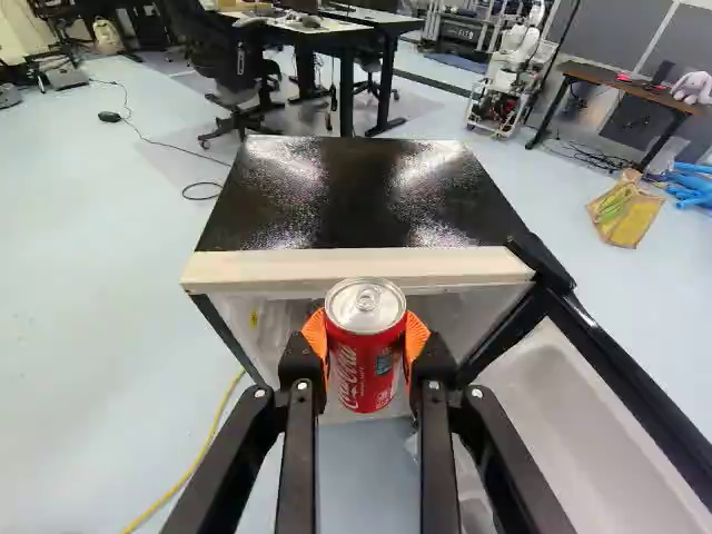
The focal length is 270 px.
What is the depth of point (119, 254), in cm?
133.0
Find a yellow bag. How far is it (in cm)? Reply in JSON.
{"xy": [624, 211], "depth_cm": 158.8}
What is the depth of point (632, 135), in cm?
238.3
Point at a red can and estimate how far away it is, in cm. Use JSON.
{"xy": [364, 308], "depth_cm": 17.5}
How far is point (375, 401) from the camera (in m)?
0.206
